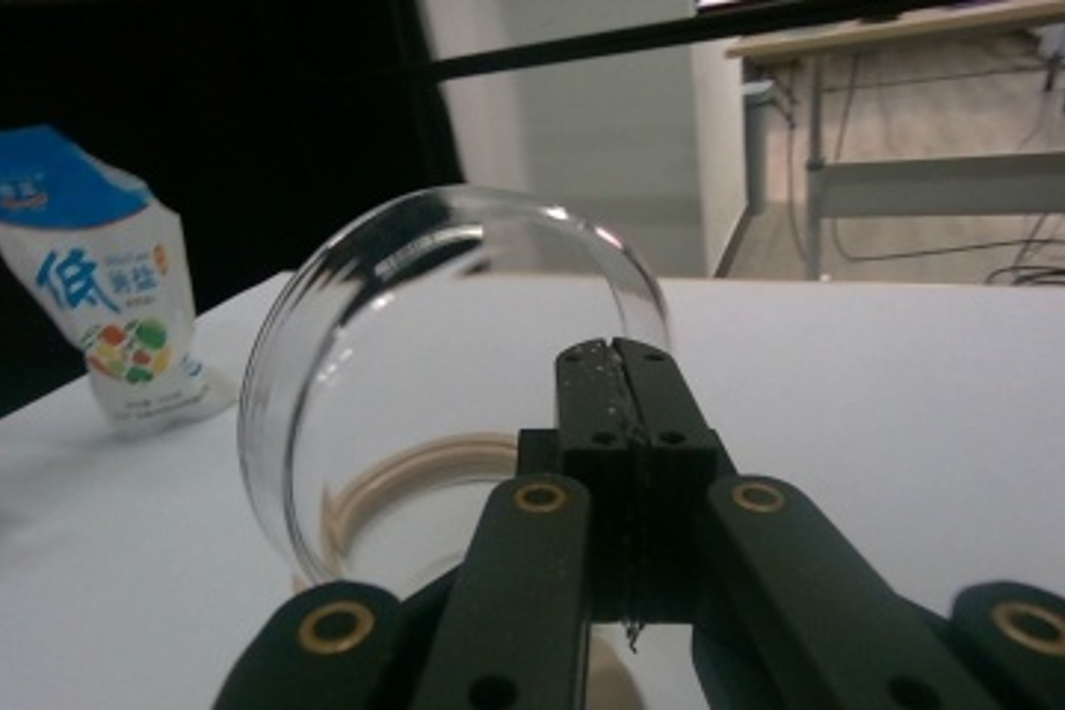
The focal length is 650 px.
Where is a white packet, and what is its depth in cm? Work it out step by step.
Location: (84, 229)
Edges: (33, 127), (184, 418)
Size in the image = sqrt((184 - 33)**2 + (418 - 127)**2) = 328 px
Real size ~ 18.9 cm
Distance = focal length * real size / size in the image = 650 * 18.9 / 328 = 37.5 cm
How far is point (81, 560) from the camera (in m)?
0.326
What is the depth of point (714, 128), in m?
1.776
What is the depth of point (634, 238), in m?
1.821
